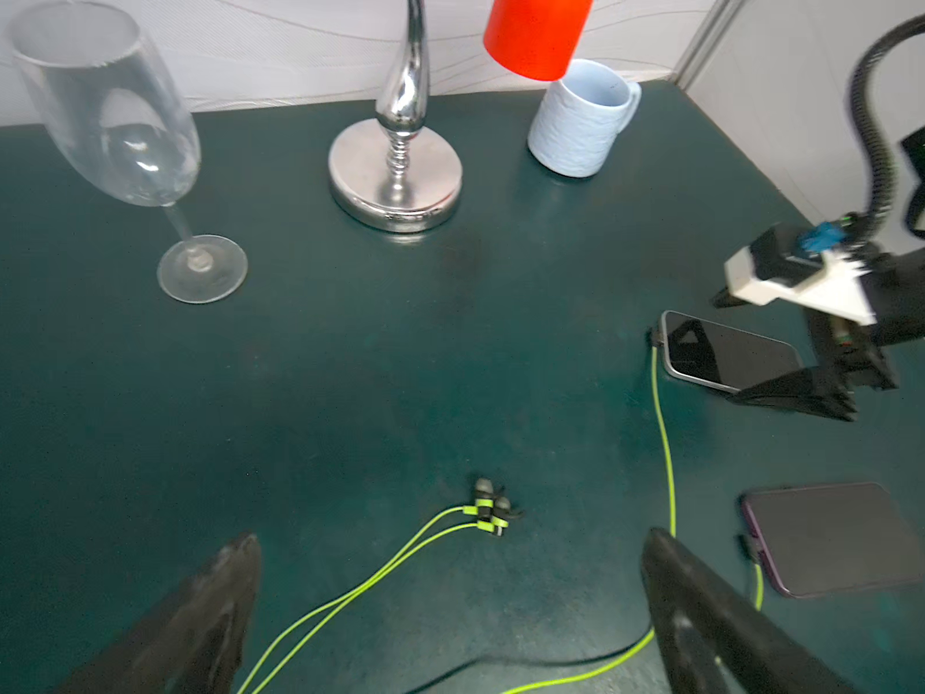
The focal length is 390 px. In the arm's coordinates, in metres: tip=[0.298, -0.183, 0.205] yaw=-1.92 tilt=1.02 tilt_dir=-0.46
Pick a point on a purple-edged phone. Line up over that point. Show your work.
Purple-edged phone: at (831, 536)
Spot straight below the gripper: (395, 576)
Offset right in the image ≈ 0.357 m
Offset up in the image ≈ 0.027 m
Image right, in the arm's axes = (cos(yaw), sin(yaw)) = (cos(-1.92), sin(-1.92)) = (-0.342, -0.940)
Image up, in the arm's axes = (-sin(yaw), cos(yaw)) = (0.940, -0.342)
Move = offset right × image right + offset up × image up = 0.357 × (-0.342, -0.940) + 0.027 × (0.940, -0.342) = (-0.097, -0.345) m
New position = tip + move = (0.298, -0.183) + (-0.097, -0.345) = (0.201, -0.528) m
Distance to move = √((-0.097)² + (-0.345)²) = 0.358 m
Lined up already (within 0.02 m)? 0.358 ≥ 0.02, so no
